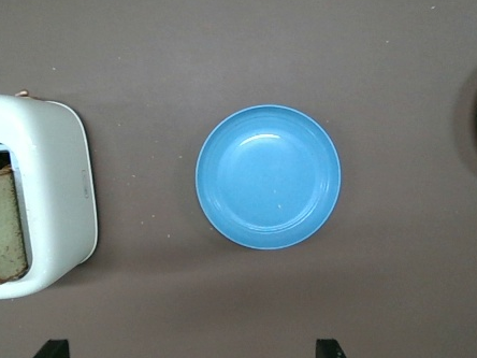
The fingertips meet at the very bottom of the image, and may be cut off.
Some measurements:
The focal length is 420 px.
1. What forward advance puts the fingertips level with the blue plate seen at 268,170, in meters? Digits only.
0.425
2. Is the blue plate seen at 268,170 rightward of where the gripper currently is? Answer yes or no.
yes
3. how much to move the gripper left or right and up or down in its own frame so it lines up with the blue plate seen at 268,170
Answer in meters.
0.076 to the right, then 0.053 up
